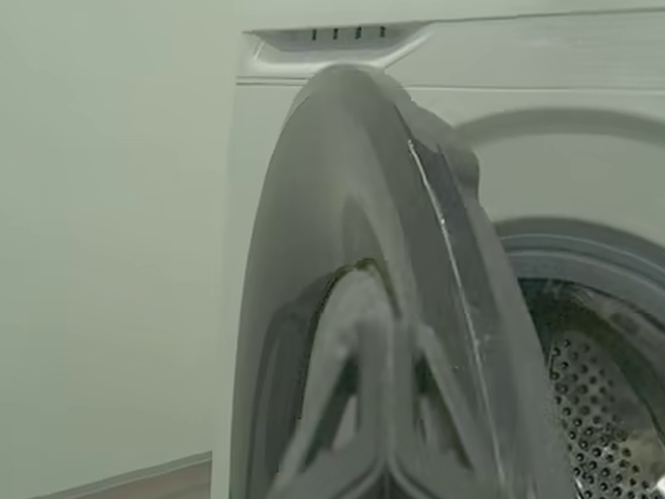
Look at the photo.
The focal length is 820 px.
i need the depth for the spot at pixel column 77, row 70
Close to 4.4 feet.
camera to the spot at pixel column 612, row 159 distance pls
It's about 1.4 feet away.
How far does the spot at pixel column 121, row 279 lie from the point of view of this shot?
That's 4.6 feet.
